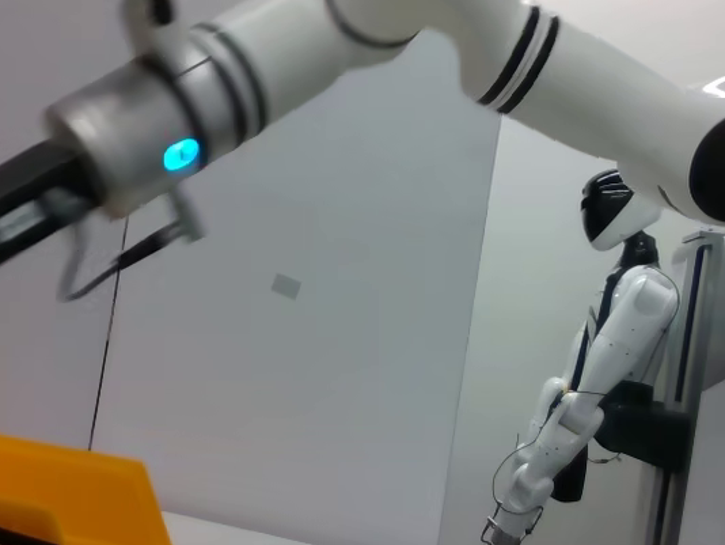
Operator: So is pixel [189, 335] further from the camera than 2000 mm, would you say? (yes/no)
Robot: No.
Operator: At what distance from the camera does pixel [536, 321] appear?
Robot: 2480 mm.
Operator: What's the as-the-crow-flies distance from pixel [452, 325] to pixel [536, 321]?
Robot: 1670 mm.
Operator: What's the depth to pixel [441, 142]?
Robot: 881 mm.
